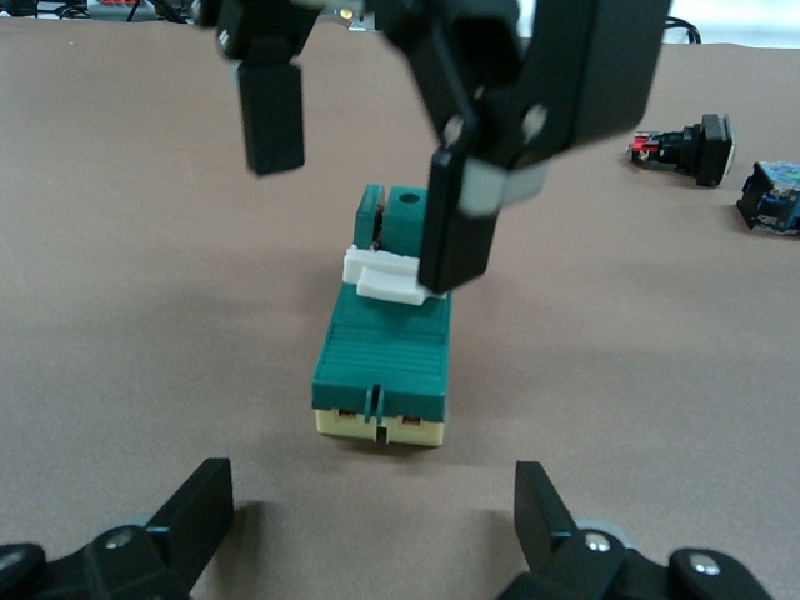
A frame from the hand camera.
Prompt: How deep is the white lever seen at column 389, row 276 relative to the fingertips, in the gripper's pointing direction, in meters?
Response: 0.008

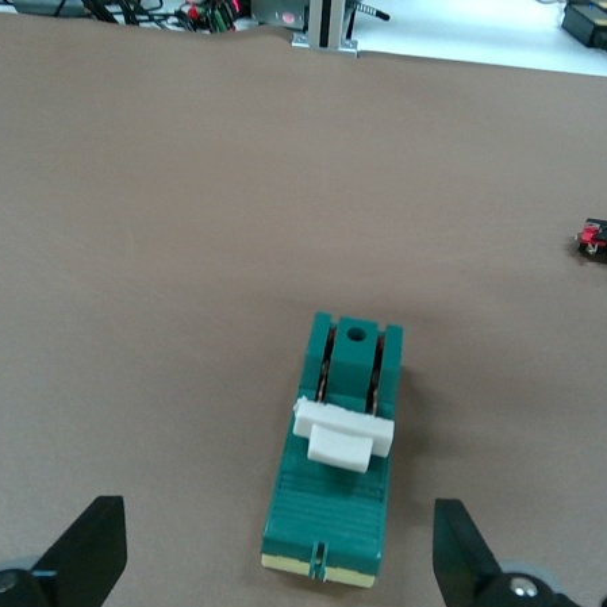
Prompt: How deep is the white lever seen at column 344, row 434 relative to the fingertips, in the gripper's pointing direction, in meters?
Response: 0.035

